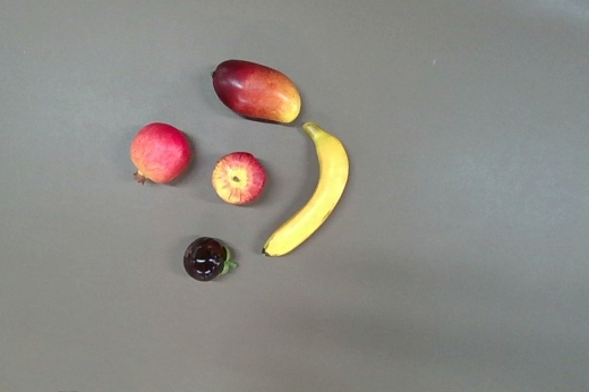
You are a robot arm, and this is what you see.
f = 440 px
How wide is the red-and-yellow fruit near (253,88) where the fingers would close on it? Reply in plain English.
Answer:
In reality, the red-and-yellow fruit near (253,88) is 64 mm wide.
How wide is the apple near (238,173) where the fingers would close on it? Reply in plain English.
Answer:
The physical width of the apple near (238,173) comes out to 67 mm.
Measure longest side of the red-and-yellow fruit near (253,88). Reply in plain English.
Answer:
A ruler laid along the red-and-yellow fruit near (253,88) would read about 118 mm.
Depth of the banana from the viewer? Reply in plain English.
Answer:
The camera sees the banana at a depth of 592 mm.
